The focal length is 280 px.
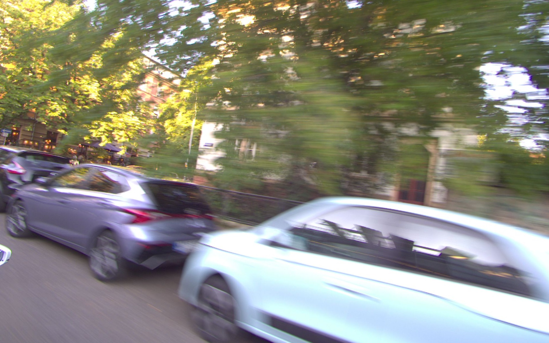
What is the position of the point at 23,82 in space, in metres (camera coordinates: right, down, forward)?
(-22.41, -8.26, 25.10)

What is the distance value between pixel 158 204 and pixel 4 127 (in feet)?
97.5

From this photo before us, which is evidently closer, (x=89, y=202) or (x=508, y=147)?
(x=508, y=147)

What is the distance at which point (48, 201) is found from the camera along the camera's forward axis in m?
4.39

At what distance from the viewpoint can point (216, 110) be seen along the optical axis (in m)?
3.26

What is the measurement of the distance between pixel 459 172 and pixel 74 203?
5322 mm

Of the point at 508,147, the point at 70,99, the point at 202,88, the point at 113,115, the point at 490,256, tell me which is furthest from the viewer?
the point at 70,99

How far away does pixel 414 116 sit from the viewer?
4.41 metres

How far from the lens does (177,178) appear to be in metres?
3.23

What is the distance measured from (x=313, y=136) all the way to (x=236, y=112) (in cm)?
130

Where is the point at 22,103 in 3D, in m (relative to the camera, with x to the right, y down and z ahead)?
(-19.15, -5.54, 21.31)

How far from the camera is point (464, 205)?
5764mm

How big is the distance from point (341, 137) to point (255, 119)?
119 centimetres

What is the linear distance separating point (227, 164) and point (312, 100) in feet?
3.76

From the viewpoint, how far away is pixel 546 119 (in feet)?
14.6

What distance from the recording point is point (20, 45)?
3864 mm

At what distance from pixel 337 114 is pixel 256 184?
1154 mm

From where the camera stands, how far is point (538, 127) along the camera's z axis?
4.35 metres

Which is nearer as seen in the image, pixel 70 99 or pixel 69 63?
pixel 69 63

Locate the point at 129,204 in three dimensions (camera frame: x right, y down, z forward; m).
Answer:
(-1.90, 0.31, 3.67)

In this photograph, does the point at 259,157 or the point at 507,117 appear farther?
the point at 507,117

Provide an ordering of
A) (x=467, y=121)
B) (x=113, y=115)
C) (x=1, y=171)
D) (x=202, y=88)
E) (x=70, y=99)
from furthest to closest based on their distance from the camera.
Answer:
(x=70, y=99)
(x=1, y=171)
(x=113, y=115)
(x=467, y=121)
(x=202, y=88)

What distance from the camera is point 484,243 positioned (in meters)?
2.02
